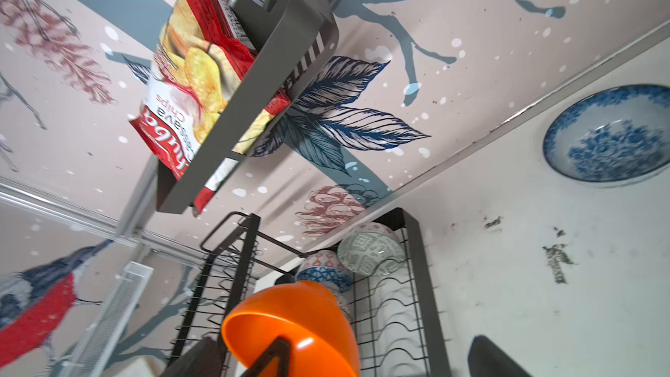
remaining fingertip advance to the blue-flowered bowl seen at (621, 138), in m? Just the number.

0.25

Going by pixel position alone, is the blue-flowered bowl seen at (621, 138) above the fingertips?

Yes

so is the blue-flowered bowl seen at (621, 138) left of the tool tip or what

No

